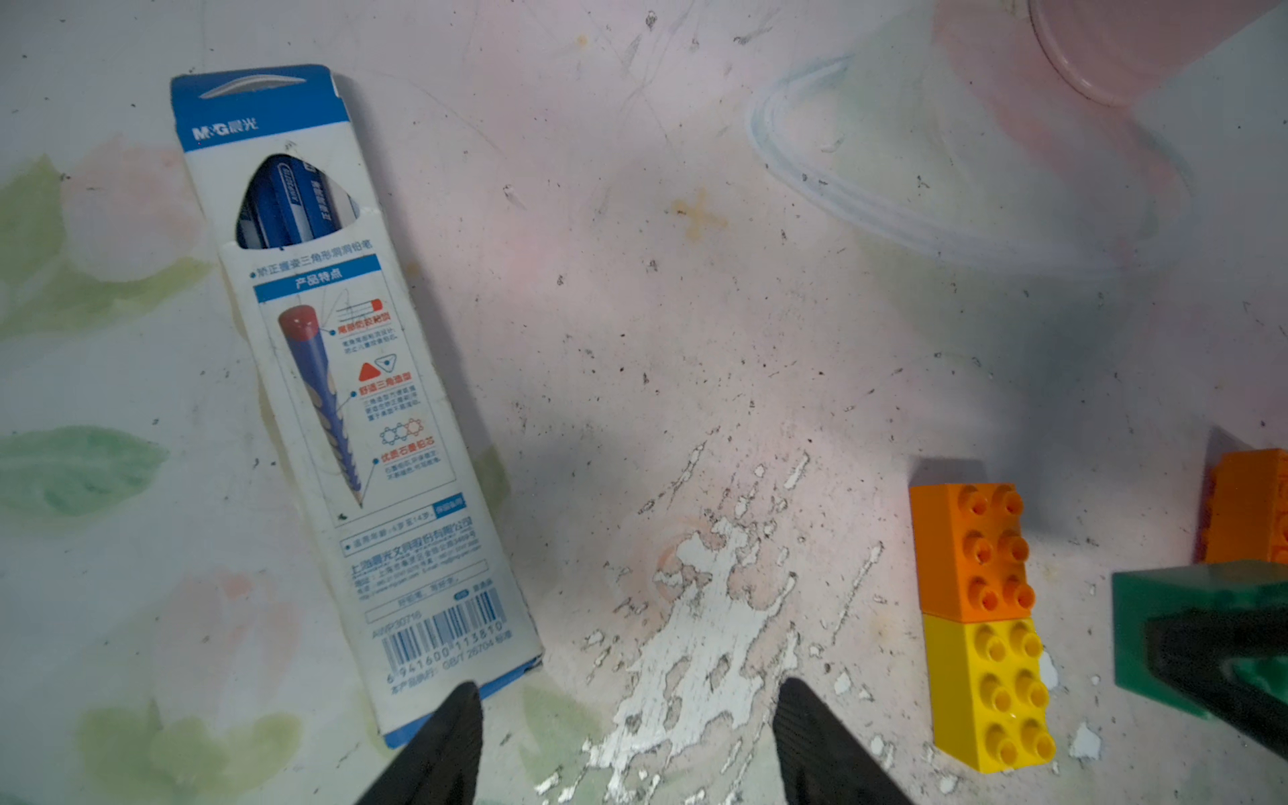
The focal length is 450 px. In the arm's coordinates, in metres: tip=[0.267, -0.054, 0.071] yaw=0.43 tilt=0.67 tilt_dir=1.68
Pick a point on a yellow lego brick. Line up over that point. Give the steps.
Yellow lego brick: at (990, 697)
Where the gripper would land: (586, 616)
Offset right in the picture ≈ 0.142 m
Offset up in the picture ≈ -0.029 m
Picture right, in the arm's axes = (cos(yaw), sin(yaw)) = (cos(0.43), sin(0.43)) = (0.909, 0.417)
Picture up, in the arm's axes = (-sin(yaw), cos(yaw)) = (-0.417, 0.909)
Move = offset right × picture right + offset up × picture up = 0.142 × (0.909, 0.417) + (-0.029) × (-0.417, 0.909) = (0.141, 0.033) m
Target = tip + move = (0.267, -0.054) + (0.141, 0.033) = (0.408, -0.021) m
Distance to move = √(0.141² + 0.033²) = 0.145 m
Lined up to begin with (within 0.02 m)? 0.145 ≥ 0.02, so no
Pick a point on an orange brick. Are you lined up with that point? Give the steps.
Orange brick: at (973, 549)
Where the gripper would land: (586, 616)
Offset right in the picture ≈ 0.140 m
Offset up in the picture ≈ 0.019 m
Picture right, in the arm's axes = (cos(yaw), sin(yaw)) = (cos(0.43), sin(0.43)) = (0.909, 0.417)
Picture up, in the arm's axes = (-sin(yaw), cos(yaw)) = (-0.417, 0.909)
Move = offset right × picture right + offset up × picture up = 0.140 × (0.909, 0.417) + 0.019 × (-0.417, 0.909) = (0.119, 0.076) m
Target = tip + move = (0.267, -0.054) + (0.119, 0.076) = (0.386, 0.022) m
Distance to move = √(0.119² + 0.076²) = 0.141 m
Lined up (within 0.02 m)? 0.141 ≥ 0.02, so no
